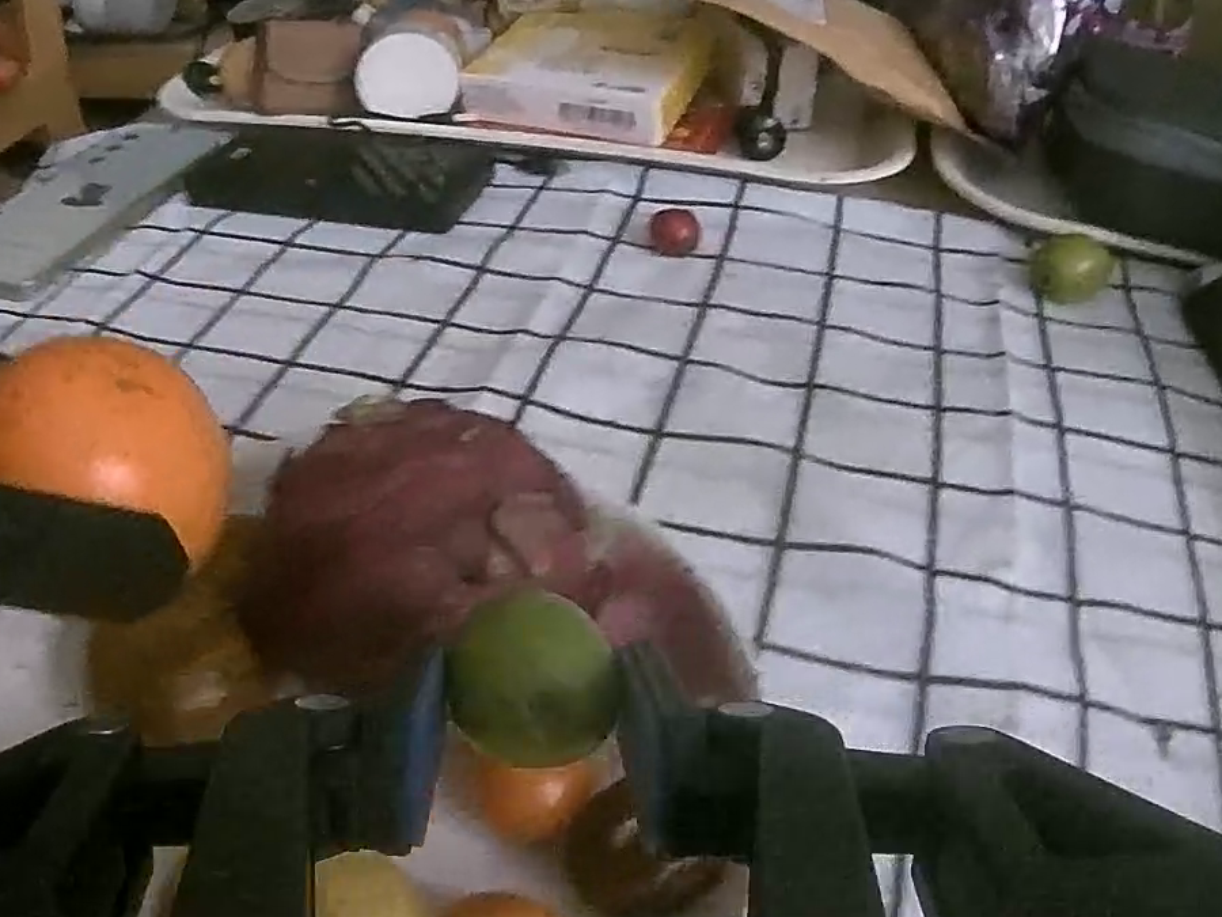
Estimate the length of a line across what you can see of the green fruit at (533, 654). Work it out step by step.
Actual size ≈ 2.5 cm
Edges: (533, 590), (533, 766)
Size in pixels = 766 - 590 = 176 px
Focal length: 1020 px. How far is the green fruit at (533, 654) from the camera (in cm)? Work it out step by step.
Distance = focal length * actual size / size in pixels = 1020 * 2.5 / 176 = 14.5 cm
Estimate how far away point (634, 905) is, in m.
0.189
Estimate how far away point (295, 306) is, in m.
0.405
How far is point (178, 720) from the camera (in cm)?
21.4
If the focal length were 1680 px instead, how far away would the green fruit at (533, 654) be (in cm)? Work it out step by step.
Distance = focal length * actual size / size in pixels = 1680 * 2.5 / 176 = 23.9 cm
